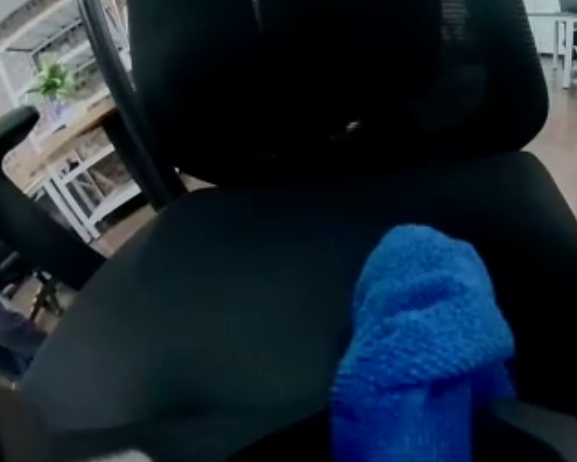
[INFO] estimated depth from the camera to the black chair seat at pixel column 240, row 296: 22.5 centimeters
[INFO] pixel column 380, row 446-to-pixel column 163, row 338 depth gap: 16.7 centimeters
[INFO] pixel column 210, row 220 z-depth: 34.2 centimeters
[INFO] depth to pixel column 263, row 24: 24.7 centimeters
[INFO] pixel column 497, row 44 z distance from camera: 15.9 centimeters
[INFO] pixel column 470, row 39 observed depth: 16.9 centimeters
